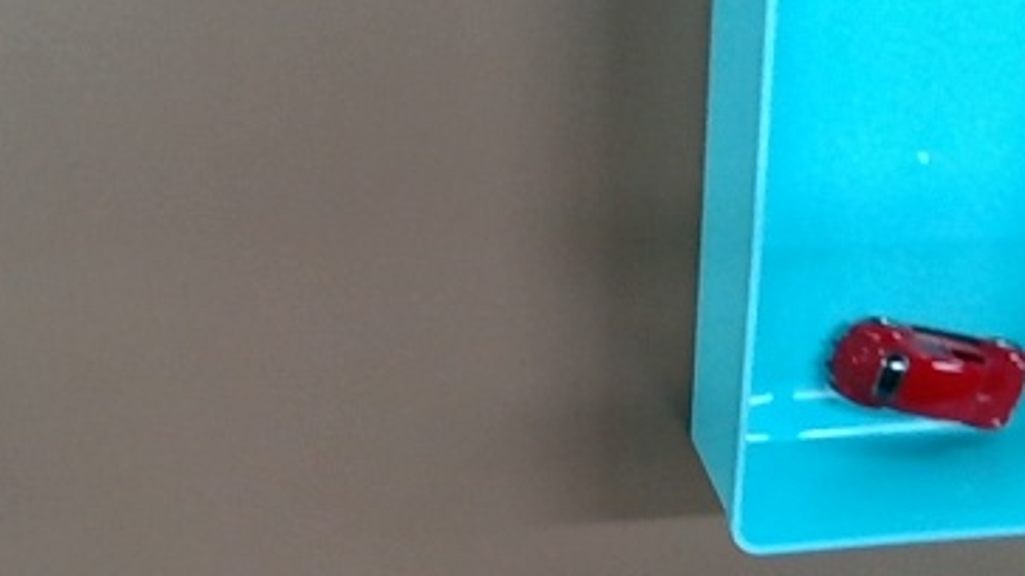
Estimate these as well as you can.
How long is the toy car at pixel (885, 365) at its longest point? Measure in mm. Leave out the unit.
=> 94
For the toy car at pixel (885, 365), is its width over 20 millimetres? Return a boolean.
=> True
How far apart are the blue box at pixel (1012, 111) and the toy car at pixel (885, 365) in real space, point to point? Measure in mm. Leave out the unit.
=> 134
